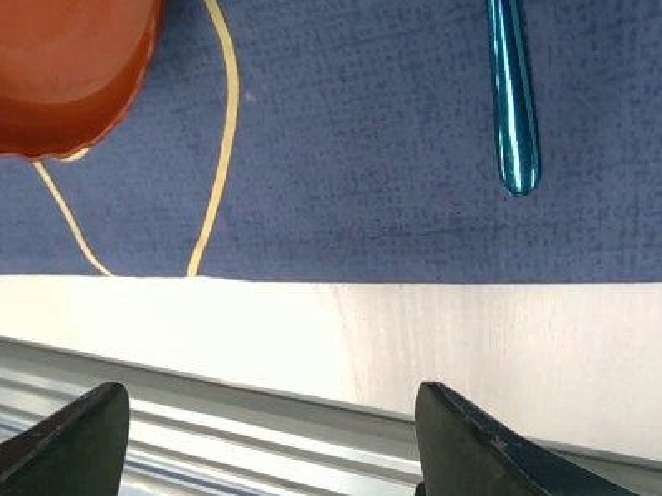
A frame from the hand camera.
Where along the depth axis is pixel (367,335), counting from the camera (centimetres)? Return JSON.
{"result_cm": 25.6}
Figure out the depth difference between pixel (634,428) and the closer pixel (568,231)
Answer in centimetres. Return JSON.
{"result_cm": 3.6}
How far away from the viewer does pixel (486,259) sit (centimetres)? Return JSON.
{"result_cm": 21.2}
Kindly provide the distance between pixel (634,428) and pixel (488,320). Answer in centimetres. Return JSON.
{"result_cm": 6.6}
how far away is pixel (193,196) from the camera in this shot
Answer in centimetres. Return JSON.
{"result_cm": 24.2}
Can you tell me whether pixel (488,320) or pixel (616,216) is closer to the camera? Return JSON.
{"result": "pixel (616,216)"}
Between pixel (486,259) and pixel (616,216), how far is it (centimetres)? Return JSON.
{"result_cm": 4.0}
